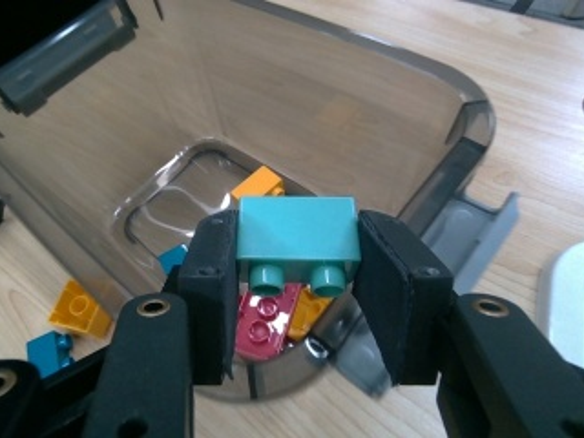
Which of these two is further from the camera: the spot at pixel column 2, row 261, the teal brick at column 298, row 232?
The spot at pixel column 2, row 261

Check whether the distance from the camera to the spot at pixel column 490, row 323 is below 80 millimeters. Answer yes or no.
Yes

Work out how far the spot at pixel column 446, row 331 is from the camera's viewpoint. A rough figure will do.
71 millimeters

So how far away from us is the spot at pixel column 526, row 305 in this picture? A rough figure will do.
245 millimeters

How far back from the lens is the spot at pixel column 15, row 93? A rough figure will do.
218 millimeters

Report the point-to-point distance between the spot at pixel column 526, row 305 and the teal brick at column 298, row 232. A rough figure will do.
209 millimeters

